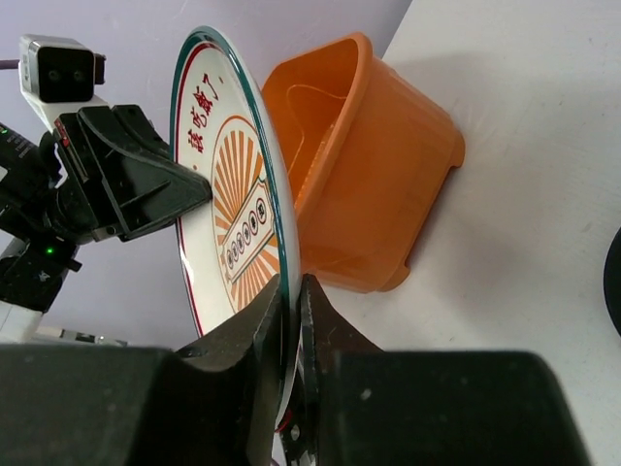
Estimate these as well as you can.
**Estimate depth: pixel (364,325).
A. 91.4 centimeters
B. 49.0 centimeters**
B.

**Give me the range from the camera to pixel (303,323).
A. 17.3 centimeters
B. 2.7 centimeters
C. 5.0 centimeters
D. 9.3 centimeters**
D.

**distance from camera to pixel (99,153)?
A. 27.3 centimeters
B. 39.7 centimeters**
A.

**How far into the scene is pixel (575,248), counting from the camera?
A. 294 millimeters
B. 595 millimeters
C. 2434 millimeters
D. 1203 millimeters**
A.

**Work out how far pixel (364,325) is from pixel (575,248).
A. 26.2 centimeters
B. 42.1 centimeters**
A.

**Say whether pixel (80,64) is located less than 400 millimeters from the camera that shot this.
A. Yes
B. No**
A.

